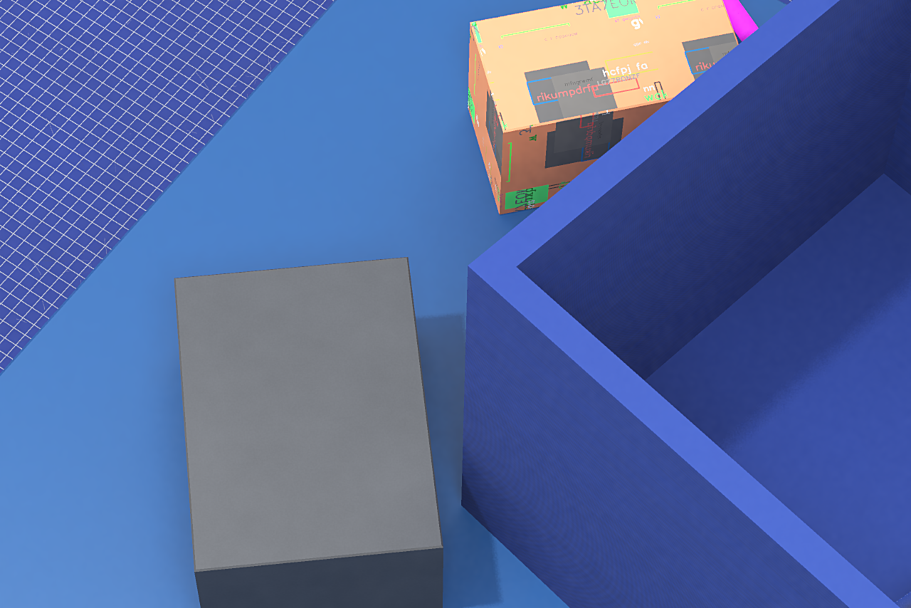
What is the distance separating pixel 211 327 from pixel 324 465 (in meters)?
0.090

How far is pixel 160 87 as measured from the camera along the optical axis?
7.359 feet

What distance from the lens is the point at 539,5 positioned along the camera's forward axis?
142.7 centimetres

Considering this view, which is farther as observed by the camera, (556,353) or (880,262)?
(880,262)

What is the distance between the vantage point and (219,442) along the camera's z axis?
121.5 cm

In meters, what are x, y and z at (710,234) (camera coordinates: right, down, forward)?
(0.118, -0.032, 1.237)

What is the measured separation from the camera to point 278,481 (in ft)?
3.953

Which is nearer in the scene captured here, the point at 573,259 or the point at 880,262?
the point at 573,259

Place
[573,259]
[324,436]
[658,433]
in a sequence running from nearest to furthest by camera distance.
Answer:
1. [658,433]
2. [573,259]
3. [324,436]

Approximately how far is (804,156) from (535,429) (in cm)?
21.5

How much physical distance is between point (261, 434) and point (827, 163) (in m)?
0.306

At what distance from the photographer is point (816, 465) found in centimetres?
128.7

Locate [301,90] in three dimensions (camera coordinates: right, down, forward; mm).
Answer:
(-80, -111, 1398)

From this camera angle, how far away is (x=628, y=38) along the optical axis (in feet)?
4.342

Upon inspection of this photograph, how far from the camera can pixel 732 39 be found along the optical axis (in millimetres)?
1324

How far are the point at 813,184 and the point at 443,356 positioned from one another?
19.9 cm

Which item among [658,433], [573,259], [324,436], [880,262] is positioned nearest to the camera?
[658,433]

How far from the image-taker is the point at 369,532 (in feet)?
3.913

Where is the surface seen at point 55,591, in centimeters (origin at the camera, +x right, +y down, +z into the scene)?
(-18.6, 13.4, 125.2)

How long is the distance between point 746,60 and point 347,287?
23.0 cm

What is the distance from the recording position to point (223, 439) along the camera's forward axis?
1215 millimetres

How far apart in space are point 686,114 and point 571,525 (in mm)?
191
